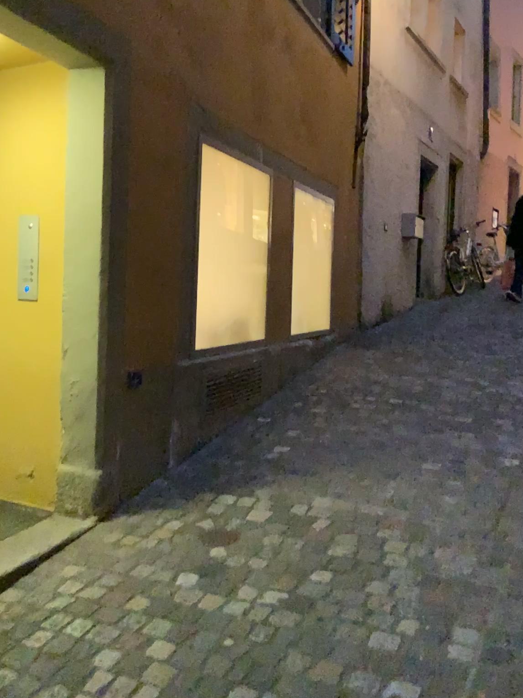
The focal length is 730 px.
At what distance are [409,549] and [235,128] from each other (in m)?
2.72

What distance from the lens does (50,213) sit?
327cm

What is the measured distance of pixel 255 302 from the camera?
16.3 ft

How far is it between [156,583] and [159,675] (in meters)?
0.54

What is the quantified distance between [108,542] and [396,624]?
3.99ft

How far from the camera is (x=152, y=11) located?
10.8 ft

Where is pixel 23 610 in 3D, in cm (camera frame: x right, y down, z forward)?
(-78, 85, 240)

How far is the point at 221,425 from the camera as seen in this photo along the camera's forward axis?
439 centimetres

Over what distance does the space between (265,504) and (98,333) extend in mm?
1045

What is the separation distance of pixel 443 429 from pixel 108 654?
8.34 feet

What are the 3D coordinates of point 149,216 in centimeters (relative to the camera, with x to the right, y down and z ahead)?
(-53, -63, 342)

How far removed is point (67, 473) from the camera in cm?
325

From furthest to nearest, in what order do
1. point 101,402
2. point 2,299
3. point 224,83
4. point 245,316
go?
point 245,316 → point 224,83 → point 2,299 → point 101,402

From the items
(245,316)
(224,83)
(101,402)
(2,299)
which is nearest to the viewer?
(101,402)

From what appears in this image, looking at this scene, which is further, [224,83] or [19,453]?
[224,83]

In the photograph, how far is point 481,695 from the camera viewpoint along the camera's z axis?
1911 mm

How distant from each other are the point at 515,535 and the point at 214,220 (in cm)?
233

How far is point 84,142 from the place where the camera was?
312cm

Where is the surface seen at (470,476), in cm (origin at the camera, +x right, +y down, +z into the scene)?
(98, 60, 344)

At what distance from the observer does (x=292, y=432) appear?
13.8ft

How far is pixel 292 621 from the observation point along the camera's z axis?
2288 millimetres

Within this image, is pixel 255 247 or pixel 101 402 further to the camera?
pixel 255 247
